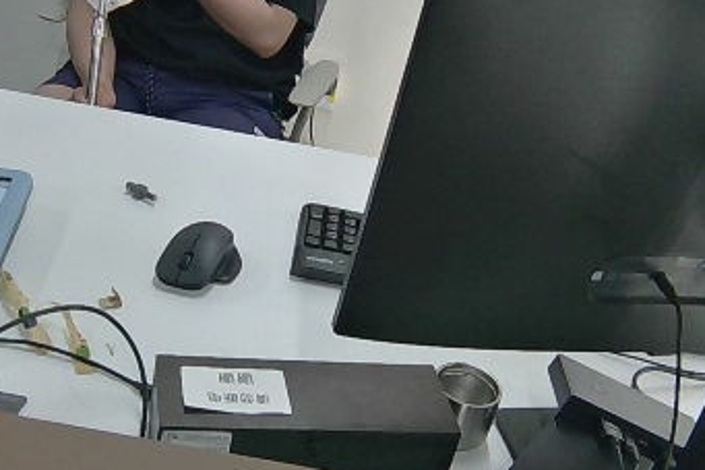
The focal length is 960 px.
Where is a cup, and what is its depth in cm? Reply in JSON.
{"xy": [470, 388], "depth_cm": 81.2}
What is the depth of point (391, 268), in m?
0.647
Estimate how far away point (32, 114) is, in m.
1.194
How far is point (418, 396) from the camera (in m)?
0.743
